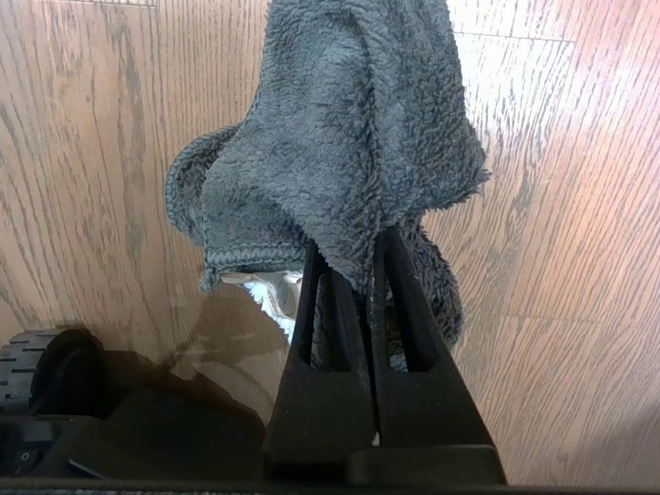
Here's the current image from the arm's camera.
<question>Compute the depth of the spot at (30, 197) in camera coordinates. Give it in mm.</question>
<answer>~473mm</answer>
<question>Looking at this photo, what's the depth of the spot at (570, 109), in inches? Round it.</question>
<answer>~17in</answer>
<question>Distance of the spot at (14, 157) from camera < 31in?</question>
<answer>yep</answer>
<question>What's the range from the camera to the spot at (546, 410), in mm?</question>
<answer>~578mm</answer>
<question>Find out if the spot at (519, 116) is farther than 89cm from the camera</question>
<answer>nope</answer>
